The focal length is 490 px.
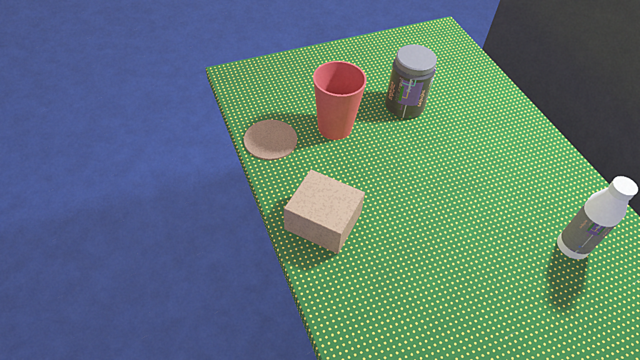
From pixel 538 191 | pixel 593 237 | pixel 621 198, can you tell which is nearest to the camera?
pixel 621 198

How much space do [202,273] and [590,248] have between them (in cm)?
126.0

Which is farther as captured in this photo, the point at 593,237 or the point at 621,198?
the point at 593,237

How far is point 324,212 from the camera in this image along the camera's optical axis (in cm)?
70.0

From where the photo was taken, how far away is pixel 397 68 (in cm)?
83.8

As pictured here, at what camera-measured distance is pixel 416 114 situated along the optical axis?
2.936 feet

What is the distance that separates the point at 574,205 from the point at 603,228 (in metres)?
0.134

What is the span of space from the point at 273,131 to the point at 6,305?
125.4cm

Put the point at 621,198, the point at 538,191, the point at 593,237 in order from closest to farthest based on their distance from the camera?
the point at 621,198 < the point at 593,237 < the point at 538,191

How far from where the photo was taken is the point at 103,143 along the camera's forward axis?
6.583 ft

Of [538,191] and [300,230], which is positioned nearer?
[300,230]

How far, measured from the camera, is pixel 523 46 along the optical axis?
1.123 m

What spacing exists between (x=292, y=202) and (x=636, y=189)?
0.451 metres

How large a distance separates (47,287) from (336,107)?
131.9 centimetres

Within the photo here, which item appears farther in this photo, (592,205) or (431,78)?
(431,78)

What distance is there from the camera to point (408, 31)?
107.3cm

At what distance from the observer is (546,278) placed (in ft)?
2.341

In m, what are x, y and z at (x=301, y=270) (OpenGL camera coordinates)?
(-0.026, -0.129, -0.703)

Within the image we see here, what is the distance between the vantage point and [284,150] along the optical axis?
2.748 ft

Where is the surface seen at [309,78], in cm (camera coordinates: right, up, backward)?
(-2.0, 19.9, -96.2)

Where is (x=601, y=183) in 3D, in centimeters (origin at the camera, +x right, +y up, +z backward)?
(47.5, -0.5, -83.0)

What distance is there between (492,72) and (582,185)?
0.300 m

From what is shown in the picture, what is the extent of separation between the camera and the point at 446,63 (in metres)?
1.009
